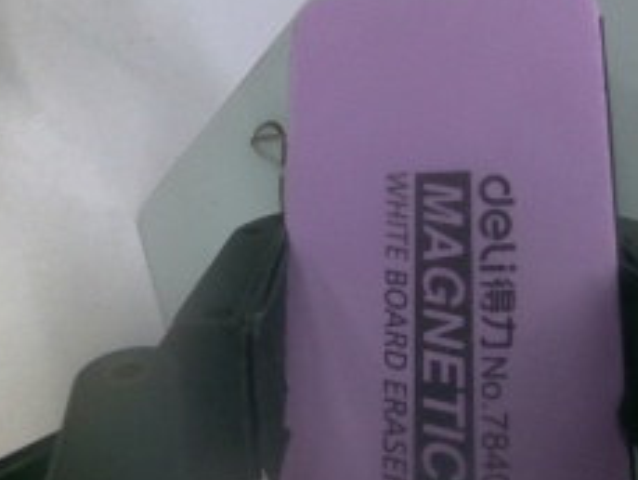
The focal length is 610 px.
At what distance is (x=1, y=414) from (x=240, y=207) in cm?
8.1

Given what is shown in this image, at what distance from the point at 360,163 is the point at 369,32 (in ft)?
0.065

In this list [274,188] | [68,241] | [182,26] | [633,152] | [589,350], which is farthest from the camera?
[182,26]

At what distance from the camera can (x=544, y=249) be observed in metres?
0.075

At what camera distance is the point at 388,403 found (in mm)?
77

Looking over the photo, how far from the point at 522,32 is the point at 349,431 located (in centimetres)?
5.8

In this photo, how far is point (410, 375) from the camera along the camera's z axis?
0.252 ft

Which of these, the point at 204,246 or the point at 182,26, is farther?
the point at 182,26

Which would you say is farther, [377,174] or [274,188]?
[274,188]

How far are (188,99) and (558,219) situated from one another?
0.715 feet

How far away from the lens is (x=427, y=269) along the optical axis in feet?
0.257

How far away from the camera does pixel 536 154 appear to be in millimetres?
76

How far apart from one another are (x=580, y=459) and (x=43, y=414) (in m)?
0.145

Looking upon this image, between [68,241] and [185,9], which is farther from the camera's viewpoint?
[185,9]

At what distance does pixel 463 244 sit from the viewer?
0.254 feet

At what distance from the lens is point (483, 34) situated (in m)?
0.081

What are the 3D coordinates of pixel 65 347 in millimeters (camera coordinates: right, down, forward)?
(-72, 31, 183)

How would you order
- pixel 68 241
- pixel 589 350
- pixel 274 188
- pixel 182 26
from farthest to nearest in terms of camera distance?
pixel 182 26 > pixel 68 241 > pixel 274 188 > pixel 589 350

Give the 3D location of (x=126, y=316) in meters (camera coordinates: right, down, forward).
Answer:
(-0.058, 0.023, 0.195)

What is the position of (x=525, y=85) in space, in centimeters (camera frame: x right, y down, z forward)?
(2.8, -2.1, 7.8)

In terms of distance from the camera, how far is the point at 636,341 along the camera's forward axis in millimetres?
72

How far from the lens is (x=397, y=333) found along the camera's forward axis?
0.078 metres

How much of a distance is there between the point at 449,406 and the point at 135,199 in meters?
0.173
